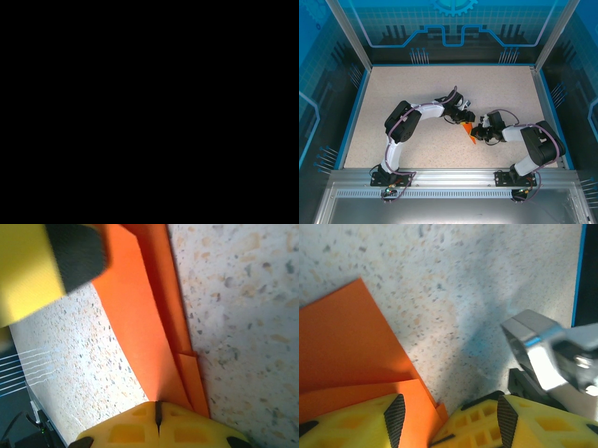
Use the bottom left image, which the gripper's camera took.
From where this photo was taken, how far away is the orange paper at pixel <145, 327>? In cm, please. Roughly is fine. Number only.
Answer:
8
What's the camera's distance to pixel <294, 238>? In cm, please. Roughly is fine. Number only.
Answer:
4
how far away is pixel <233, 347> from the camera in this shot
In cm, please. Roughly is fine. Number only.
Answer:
6
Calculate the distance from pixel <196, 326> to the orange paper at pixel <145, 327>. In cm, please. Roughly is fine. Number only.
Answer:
2
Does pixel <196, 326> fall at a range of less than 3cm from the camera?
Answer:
No
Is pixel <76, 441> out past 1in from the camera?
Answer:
Yes
